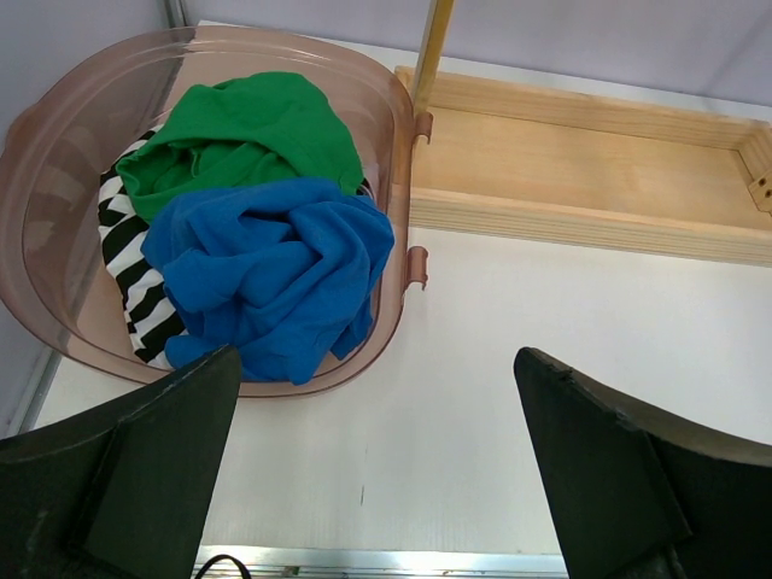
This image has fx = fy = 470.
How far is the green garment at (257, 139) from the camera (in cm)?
43.7
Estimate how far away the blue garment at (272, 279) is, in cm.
34.5
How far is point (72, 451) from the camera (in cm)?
6.7
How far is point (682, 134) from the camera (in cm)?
70.3
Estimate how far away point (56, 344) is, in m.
0.316
